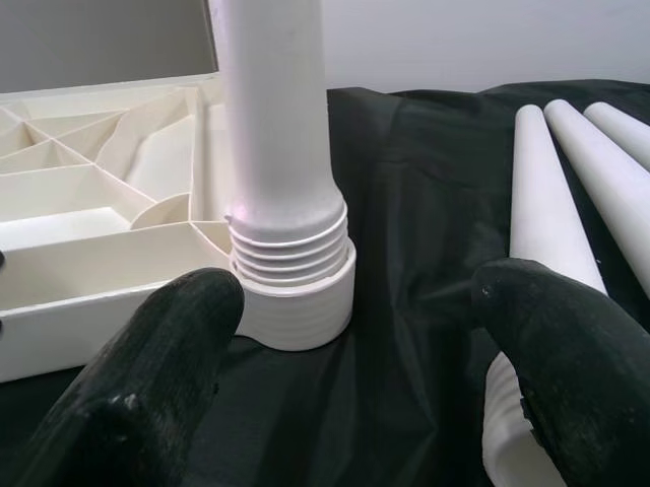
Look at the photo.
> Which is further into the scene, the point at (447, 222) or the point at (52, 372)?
The point at (447, 222)
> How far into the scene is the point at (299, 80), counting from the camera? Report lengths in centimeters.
12.5 centimetres
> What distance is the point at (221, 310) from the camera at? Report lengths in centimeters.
8.4 centimetres
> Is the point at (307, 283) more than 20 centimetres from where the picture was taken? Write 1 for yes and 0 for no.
0
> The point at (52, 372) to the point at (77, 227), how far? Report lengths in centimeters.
9.6 centimetres
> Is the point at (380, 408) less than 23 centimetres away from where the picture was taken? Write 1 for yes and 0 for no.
1
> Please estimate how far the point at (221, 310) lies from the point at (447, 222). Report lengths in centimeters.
18.3 centimetres
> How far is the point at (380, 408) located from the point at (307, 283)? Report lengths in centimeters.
5.1 centimetres
